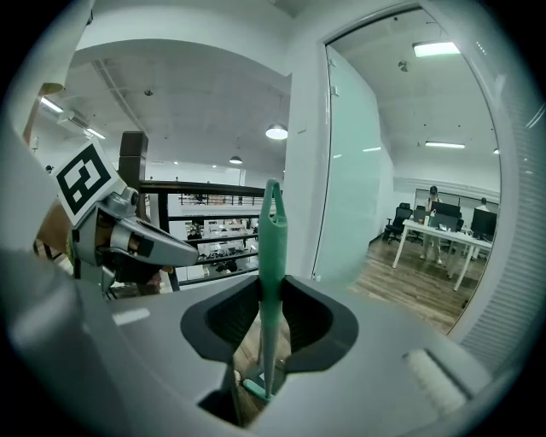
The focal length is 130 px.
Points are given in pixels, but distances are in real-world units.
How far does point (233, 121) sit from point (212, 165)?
7.018 feet

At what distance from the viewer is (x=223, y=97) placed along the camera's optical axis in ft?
8.568

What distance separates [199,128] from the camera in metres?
3.977

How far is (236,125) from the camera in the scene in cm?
386.2

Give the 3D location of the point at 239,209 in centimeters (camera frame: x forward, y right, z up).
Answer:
(713.0, -191.7, 23.3)

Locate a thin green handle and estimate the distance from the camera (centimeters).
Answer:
(273, 243), 9.0 centimeters

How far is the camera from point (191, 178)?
5091 millimetres

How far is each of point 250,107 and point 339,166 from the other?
368.7 cm

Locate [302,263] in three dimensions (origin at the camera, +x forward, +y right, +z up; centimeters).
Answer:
(87.0, 20.6, -35.2)

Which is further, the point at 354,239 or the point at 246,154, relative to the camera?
the point at 246,154

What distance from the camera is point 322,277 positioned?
896 millimetres

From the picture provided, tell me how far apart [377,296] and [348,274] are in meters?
0.506

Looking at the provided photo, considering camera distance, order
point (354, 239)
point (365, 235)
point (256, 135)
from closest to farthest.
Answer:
point (354, 239) < point (365, 235) < point (256, 135)

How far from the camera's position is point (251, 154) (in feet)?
18.363

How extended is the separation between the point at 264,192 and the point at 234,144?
5199 mm

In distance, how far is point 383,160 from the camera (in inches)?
112.59

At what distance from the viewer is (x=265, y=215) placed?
0.294ft

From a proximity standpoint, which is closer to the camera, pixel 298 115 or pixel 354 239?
pixel 298 115
